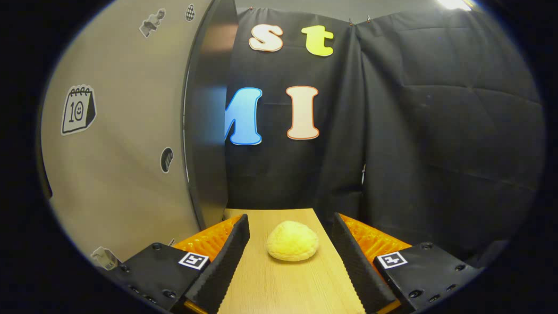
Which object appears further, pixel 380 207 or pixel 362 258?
pixel 380 207

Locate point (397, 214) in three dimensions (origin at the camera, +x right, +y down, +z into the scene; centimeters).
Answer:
(59.4, 34.9, 65.5)

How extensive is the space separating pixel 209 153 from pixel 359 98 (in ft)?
2.554

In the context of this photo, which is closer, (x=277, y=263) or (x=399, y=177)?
(x=277, y=263)

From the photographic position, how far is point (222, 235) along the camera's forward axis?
11.0cm

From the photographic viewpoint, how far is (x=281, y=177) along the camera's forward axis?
0.843 metres

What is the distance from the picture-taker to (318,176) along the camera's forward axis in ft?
2.823

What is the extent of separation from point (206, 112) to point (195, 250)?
1.299 feet

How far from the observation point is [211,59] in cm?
35.1

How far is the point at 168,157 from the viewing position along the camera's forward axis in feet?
0.852

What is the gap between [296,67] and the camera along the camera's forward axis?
0.767m

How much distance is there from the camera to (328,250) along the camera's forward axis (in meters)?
0.459

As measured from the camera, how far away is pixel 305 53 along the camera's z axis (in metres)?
0.759

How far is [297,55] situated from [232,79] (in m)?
0.384

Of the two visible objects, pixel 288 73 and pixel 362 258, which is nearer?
pixel 362 258

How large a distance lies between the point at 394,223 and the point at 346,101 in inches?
30.76

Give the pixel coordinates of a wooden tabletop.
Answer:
[290,286]

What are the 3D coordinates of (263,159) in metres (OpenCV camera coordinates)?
(-0.076, 0.014, 0.814)

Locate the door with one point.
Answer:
[120,127]
